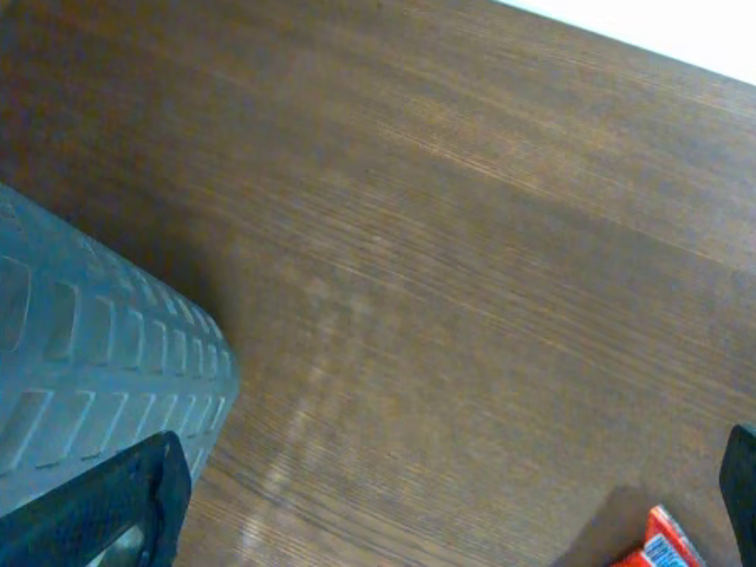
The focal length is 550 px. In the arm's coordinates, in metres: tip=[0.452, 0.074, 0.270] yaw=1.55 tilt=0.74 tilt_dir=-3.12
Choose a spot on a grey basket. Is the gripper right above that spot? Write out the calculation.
Grey basket: pixel (39, 366)
Spot straight below the gripper: (470, 435)
Gap right in the picture ≈ -0.133 m
Gap up in the picture ≈ 0.021 m
Picture right, in the arm's axes = (cos(yaw), sin(yaw)) = (cos(1.55), sin(1.55)) = (0.021, 1.000)
Picture up, in the arm's axes = (-sin(yaw), cos(yaw)) = (-1.000, 0.021)
Move = gap right × picture right + gap up × picture up = -0.133 × (0.021, 1.000) + 0.021 × (-1.000, 0.021) = (-0.024, -0.133) m
New position = tip + move = (0.452, 0.074) + (-0.024, -0.133) = (0.428, -0.059) m
Length of the move = √((-0.024)² + (-0.133)²) = 0.135 m
Lined up (within 0.02 m)? 0.135 ≥ 0.02, so no
